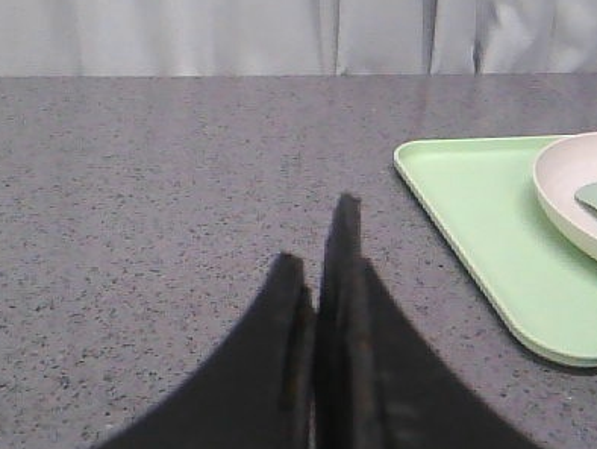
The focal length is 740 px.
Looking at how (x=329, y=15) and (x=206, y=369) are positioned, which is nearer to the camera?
(x=206, y=369)

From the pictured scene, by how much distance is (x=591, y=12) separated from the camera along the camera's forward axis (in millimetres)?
809

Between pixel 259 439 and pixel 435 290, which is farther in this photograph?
pixel 435 290

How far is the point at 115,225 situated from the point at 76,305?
8.7 cm

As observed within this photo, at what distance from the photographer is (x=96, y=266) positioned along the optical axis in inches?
18.14

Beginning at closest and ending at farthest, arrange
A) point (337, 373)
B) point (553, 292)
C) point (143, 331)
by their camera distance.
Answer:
point (337, 373) → point (143, 331) → point (553, 292)

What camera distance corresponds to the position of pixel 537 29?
2.644 feet

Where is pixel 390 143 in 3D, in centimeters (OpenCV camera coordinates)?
(8.0, -7.0, 64.0)

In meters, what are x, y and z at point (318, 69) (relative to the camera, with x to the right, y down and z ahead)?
(0.022, -0.167, 0.786)

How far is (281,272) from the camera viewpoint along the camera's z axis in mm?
118

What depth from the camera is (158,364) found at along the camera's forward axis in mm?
390

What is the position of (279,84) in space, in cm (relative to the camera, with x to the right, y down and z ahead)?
(-2.0, -14.3, 75.2)

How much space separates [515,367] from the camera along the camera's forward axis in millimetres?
397

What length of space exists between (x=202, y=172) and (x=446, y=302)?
0.734 ft

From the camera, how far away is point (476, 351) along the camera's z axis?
408mm

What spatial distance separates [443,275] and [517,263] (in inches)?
2.07

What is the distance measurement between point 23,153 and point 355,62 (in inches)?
14.12

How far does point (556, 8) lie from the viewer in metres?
0.809

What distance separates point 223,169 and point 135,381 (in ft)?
0.770

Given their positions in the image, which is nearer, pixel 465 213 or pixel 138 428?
pixel 138 428

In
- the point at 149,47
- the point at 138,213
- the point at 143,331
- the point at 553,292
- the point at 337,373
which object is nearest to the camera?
the point at 337,373

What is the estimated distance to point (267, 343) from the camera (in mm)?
93

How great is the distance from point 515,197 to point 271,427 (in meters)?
0.513
